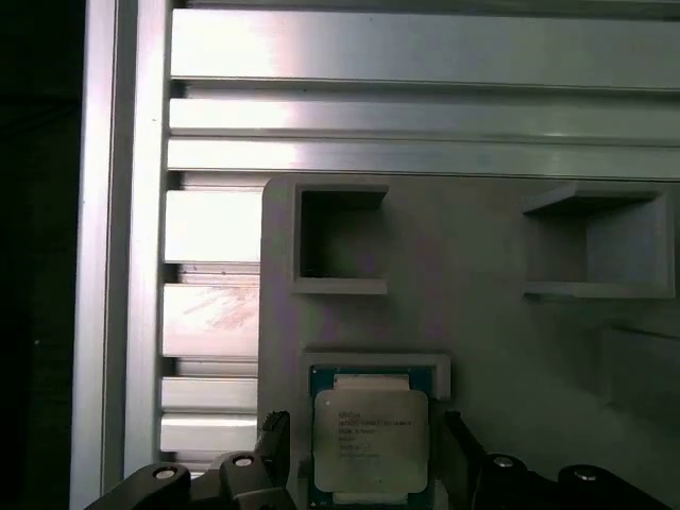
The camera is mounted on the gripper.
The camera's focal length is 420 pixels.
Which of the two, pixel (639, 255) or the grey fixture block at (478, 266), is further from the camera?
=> grey fixture block at (478, 266)
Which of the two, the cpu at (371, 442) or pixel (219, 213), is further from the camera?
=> pixel (219, 213)
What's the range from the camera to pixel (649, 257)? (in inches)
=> 5.4
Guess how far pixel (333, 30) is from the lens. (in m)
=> 0.182
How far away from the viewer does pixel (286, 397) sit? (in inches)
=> 6.7
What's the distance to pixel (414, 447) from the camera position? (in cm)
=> 15.6
